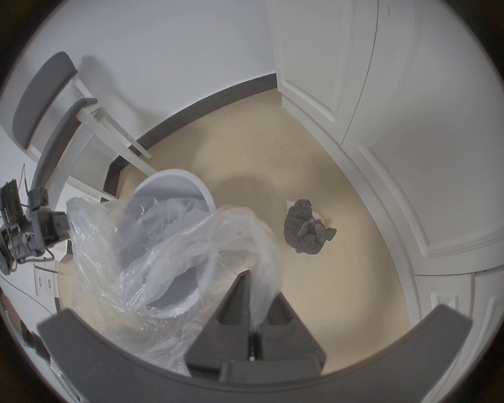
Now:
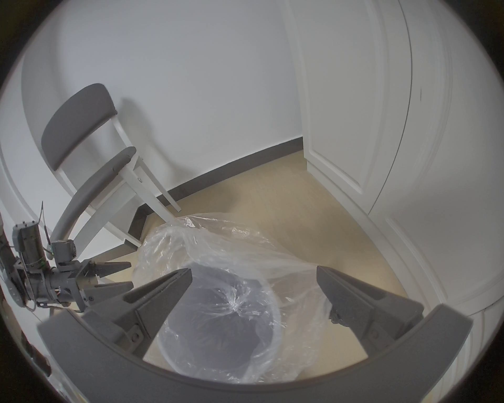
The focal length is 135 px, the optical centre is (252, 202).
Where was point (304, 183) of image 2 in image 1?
[277, 118]
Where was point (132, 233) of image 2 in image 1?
[108, 190]
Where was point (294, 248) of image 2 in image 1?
[262, 179]
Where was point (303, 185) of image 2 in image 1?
[276, 120]
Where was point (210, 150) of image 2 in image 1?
[175, 90]
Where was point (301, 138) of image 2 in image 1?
[275, 73]
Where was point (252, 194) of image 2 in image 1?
[222, 131]
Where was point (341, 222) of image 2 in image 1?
[313, 155]
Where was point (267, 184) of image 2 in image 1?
[238, 120]
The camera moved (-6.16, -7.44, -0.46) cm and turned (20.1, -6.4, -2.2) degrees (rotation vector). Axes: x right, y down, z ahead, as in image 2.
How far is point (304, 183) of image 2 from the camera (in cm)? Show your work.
Match in image 1: (277, 118)
Lens distortion: too large to triangulate
Depth by eye: about 62.4 cm
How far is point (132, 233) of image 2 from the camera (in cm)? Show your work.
Match in image 1: (108, 190)
Lens distortion: too large to triangulate
Depth by eye: about 63.4 cm
